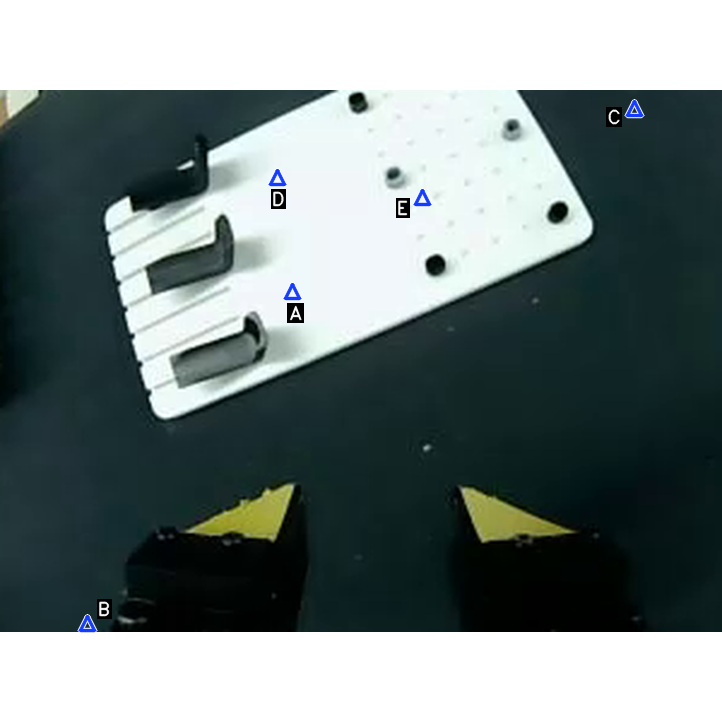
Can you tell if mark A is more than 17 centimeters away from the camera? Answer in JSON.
{"result": true}
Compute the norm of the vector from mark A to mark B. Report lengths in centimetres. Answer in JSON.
{"result_cm": 31}
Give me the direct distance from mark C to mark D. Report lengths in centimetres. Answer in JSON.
{"result_cm": 25}
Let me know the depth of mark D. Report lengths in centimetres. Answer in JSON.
{"result_cm": 31}
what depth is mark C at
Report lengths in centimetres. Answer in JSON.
{"result_cm": 28}
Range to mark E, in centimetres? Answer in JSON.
{"result_cm": 29}
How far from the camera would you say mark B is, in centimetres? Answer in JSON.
{"result_cm": 33}
